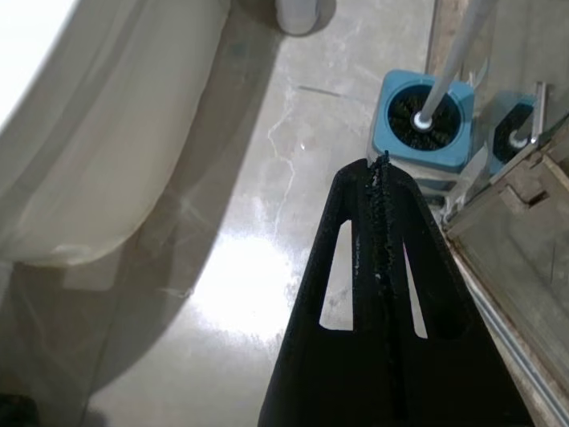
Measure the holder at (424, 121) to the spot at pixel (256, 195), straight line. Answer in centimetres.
About 25.5 centimeters.
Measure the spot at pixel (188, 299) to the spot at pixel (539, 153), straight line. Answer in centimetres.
About 45.6 centimeters.
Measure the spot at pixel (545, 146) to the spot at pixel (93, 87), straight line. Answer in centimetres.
About 33.2 centimeters.
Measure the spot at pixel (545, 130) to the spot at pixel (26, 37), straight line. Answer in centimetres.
About 33.8 centimeters.
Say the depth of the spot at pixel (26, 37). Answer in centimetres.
Around 30.8 centimeters.
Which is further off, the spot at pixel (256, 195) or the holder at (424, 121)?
That would be the spot at pixel (256, 195).
